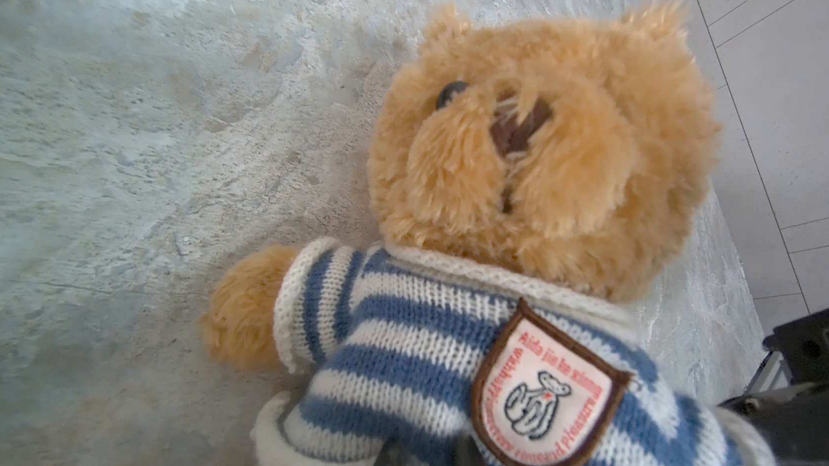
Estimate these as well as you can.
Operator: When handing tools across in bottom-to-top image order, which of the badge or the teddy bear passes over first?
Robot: The badge
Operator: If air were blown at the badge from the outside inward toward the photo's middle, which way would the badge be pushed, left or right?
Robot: Left
